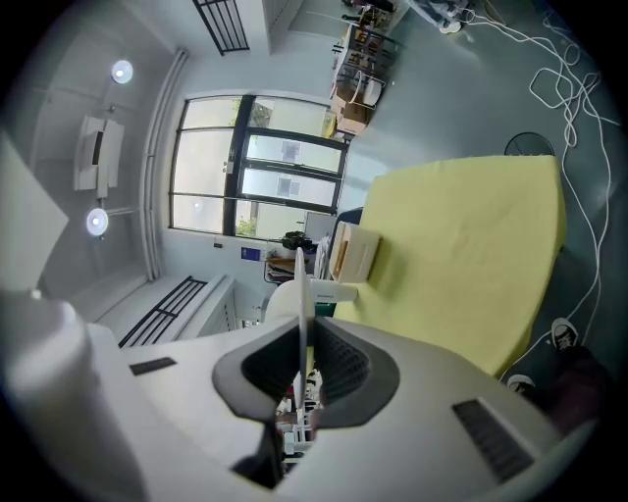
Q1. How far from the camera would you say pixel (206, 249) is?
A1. Maybe 324.3 centimeters.

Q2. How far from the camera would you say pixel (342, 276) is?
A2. Maybe 50.8 centimeters.

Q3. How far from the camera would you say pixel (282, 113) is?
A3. Maybe 269.9 centimeters.

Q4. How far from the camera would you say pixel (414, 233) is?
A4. Maybe 34.8 centimeters.

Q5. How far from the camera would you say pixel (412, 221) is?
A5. Maybe 35.7 centimeters.

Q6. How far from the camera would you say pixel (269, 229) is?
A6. Maybe 357.3 centimeters.

